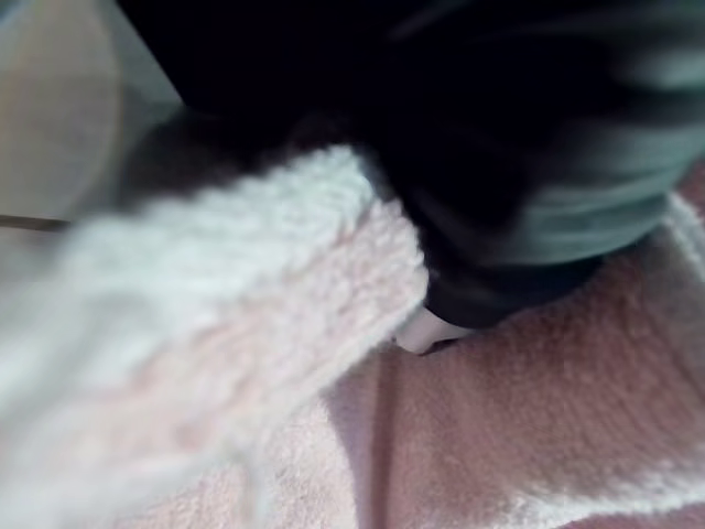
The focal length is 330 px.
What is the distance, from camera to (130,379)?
73mm

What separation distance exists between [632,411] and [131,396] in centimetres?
11.8

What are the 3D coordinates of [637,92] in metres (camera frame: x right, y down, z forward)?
(0.042, -0.029, 0.052)

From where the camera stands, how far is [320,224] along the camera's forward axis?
3.53 inches

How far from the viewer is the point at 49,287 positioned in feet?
0.26

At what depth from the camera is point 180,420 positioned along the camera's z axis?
0.264 ft

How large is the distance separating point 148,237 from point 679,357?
0.12m

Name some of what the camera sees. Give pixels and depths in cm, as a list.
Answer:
- cloth [221,330]: 8.2 cm

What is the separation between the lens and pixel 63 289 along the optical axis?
0.256ft

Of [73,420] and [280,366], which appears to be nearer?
[73,420]

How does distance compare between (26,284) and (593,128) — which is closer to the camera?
(593,128)

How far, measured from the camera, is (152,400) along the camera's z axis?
0.08 meters

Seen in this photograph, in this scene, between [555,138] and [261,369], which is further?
[261,369]

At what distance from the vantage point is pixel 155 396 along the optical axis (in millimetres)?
77

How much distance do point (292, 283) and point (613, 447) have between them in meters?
0.09

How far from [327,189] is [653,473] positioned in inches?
4.38

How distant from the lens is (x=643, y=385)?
0.08m

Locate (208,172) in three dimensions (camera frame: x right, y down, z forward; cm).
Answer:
(-5.5, -3.6, 11.9)
